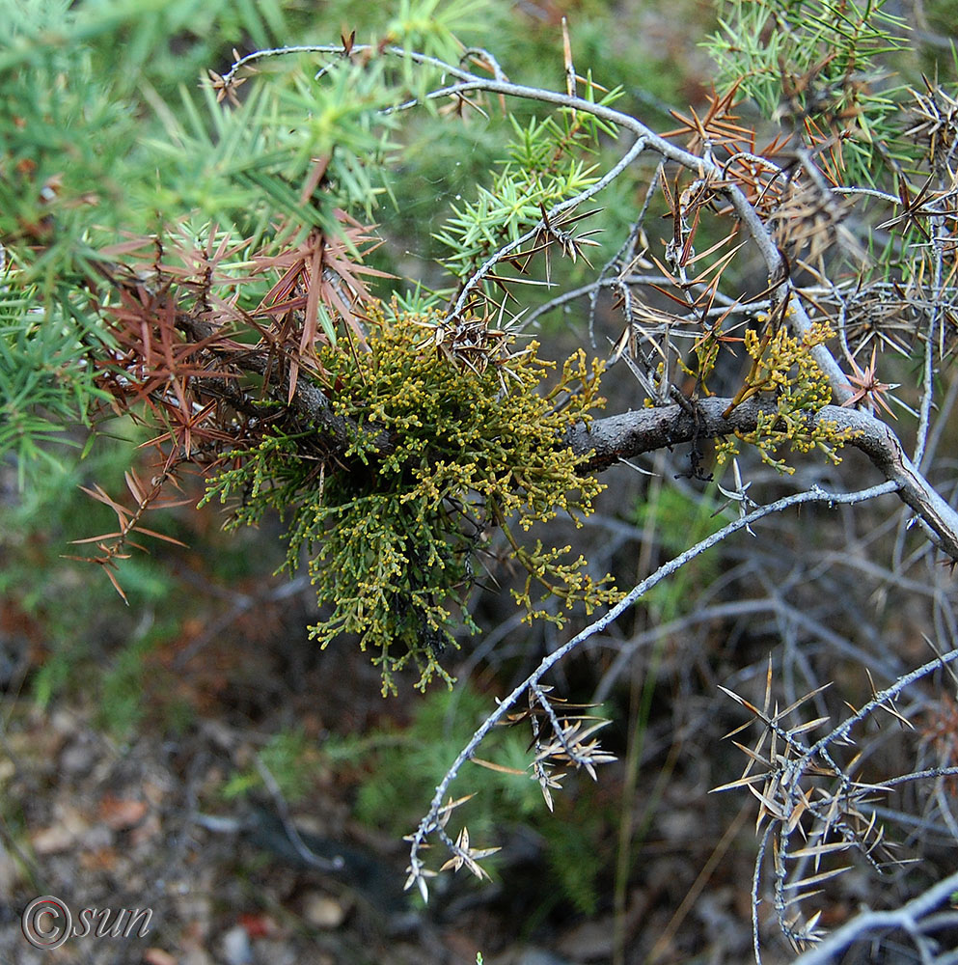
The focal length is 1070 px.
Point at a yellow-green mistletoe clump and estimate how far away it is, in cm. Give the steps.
Location: (427, 482)
Edge pixels: (312, 633), (534, 344)
Size in the image = √((534 − 312)² + (633 − 344)²) = 364 px
Actual size ≈ 9.0 cm
Depth = focal length × actual size / size in the image = 1070 × 9.0 / 364 = 26.5 cm
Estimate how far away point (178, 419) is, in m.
0.25
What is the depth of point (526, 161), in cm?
29.5
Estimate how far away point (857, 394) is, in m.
0.27
